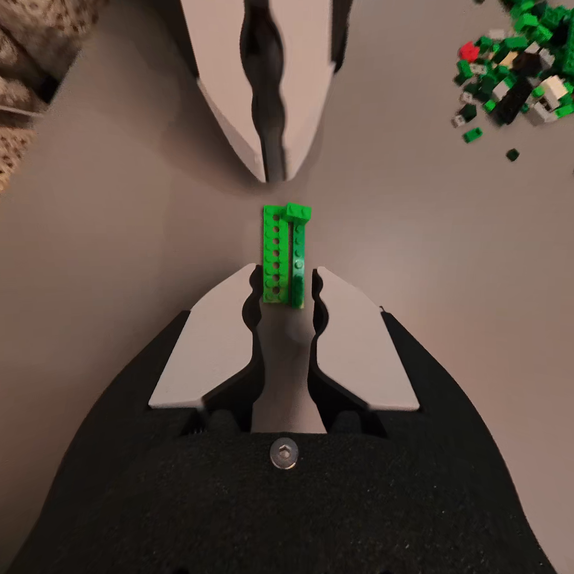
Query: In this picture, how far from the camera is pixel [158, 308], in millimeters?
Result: 141
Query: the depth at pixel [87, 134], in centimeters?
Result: 14.5
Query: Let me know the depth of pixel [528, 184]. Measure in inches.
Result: 8.2
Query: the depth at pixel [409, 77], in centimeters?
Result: 19.7
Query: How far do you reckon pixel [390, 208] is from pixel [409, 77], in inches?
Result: 4.6
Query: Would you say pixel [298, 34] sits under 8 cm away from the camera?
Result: nope
